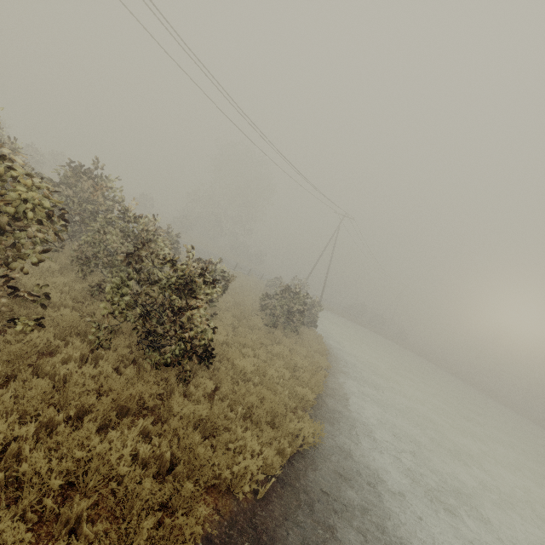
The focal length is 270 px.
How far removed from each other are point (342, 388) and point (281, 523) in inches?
338

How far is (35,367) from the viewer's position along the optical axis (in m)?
5.07

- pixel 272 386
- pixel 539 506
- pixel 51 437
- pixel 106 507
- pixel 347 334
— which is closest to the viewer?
pixel 106 507

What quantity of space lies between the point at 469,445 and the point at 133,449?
17800mm

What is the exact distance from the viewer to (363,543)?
5.10 meters

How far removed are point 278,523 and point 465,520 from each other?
6714 mm

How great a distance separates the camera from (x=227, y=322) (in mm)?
12078

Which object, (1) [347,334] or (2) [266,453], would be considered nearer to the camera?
(2) [266,453]

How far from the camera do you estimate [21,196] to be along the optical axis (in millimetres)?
3990

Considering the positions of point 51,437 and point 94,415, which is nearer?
point 51,437

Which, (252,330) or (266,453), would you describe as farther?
(252,330)

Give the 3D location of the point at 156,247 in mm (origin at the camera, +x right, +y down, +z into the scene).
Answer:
(-3682, -796, 8633)

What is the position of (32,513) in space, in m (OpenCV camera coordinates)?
(-2.66, 2.68, 3.03)

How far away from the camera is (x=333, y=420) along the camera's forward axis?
912cm

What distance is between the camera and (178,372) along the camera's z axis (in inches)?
266

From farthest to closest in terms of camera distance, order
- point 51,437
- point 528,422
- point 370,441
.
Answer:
point 528,422 > point 370,441 > point 51,437

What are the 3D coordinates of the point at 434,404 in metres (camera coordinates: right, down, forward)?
(12.06, 9.78, 20.27)

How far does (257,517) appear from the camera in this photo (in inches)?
177

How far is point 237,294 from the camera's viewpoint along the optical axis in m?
17.3
